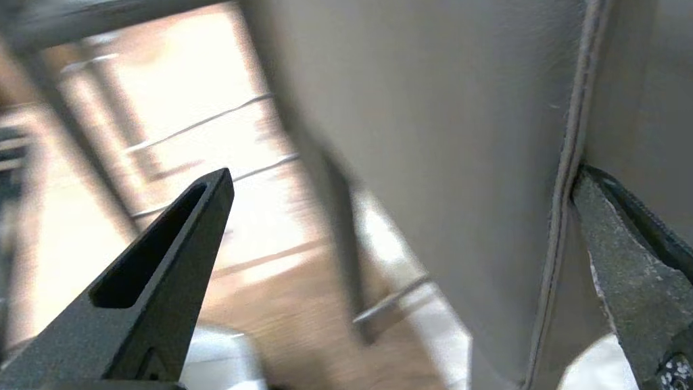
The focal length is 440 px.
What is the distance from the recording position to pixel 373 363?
0.766 m

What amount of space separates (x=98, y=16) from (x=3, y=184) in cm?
36.3

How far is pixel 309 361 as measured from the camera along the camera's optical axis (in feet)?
2.602

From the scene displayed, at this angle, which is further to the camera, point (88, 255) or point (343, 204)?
point (88, 255)

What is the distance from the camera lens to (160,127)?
1.518 meters

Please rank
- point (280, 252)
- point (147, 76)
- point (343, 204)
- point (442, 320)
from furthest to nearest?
1. point (147, 76)
2. point (280, 252)
3. point (442, 320)
4. point (343, 204)

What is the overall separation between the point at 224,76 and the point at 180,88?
0.173m

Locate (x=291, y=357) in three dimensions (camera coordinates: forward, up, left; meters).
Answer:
(0.805, -0.300, 0.100)

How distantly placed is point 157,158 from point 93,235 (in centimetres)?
31.0

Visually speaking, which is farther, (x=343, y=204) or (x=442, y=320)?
(x=442, y=320)

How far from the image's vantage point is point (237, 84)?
162.9 cm

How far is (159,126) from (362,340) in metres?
1.115

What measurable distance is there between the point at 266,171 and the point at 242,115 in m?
0.341

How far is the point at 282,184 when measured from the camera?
1166mm

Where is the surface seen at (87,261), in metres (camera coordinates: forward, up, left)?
(1.119, -0.169, 0.653)

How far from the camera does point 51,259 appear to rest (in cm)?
116.4

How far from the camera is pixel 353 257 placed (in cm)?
73.4

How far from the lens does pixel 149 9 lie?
738 millimetres

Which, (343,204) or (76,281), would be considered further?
(76,281)

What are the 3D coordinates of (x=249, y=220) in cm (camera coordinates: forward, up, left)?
(109.3, -6.2, 23.8)

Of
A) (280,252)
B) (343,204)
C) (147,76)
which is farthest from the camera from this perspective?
(147,76)

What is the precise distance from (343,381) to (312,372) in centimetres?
6.1

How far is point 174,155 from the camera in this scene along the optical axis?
4.488 ft
